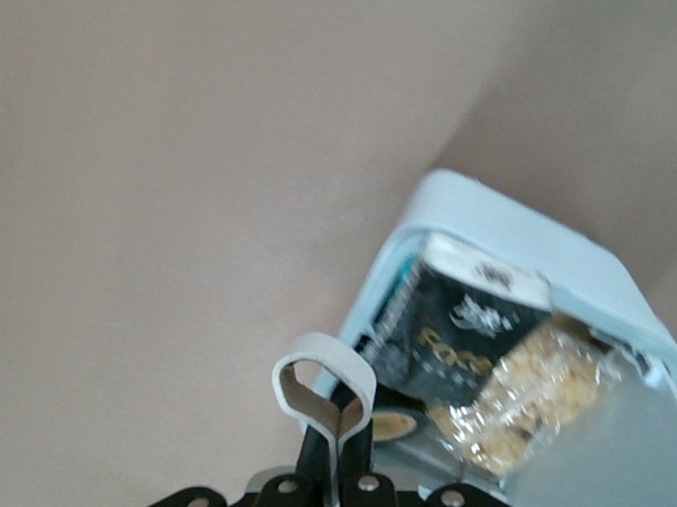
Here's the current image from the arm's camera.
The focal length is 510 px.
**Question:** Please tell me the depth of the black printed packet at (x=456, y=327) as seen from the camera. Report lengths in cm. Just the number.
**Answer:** 19.7

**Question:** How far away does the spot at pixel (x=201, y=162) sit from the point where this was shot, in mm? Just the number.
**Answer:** 351

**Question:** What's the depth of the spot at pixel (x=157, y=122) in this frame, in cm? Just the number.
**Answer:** 34.7

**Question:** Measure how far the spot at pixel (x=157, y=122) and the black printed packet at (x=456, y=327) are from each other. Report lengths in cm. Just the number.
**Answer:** 25.2

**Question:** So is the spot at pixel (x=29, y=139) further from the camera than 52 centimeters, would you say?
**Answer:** no

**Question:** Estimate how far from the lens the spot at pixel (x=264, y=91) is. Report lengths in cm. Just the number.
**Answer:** 32.1

